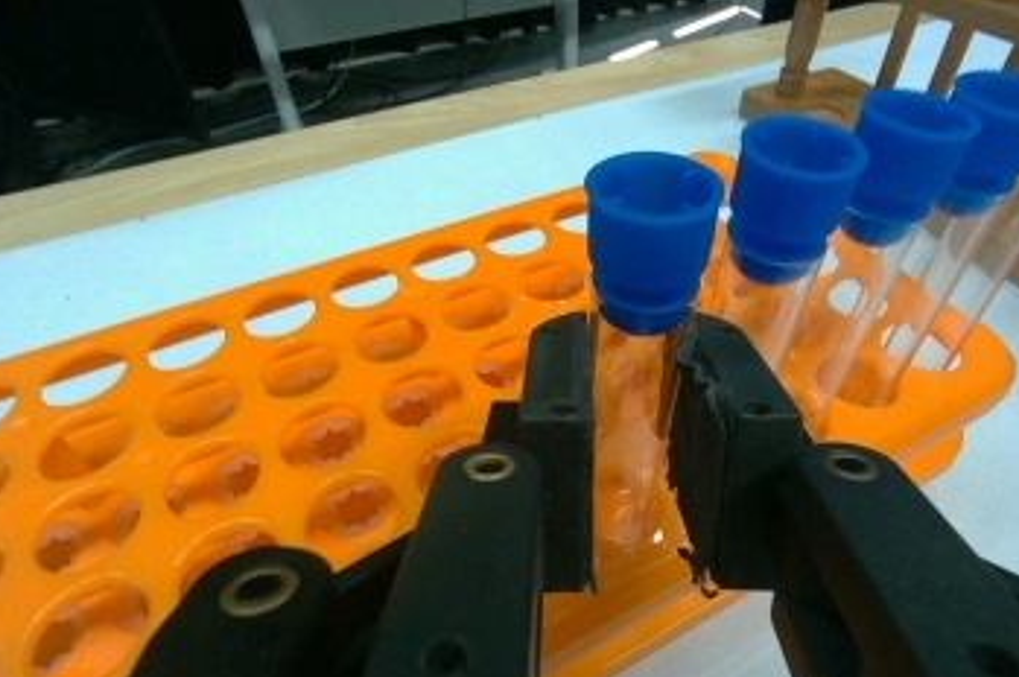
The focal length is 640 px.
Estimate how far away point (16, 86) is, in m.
1.512
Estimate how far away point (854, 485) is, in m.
0.069
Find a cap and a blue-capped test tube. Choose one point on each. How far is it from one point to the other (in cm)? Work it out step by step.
Cap: pixel (918, 129), depth ≈ 8.5 cm
Blue-capped test tube: pixel (655, 194), depth ≈ 7.8 cm
Difference in the image plane ≈ 3.8 cm
Depth difference = 8.5 - 7.8 = 0.7 cm
Distance = √(difference in the image plane² + depth difference²) = √(3.8² + 0.7²) = 3.9 cm
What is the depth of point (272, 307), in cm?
16.8
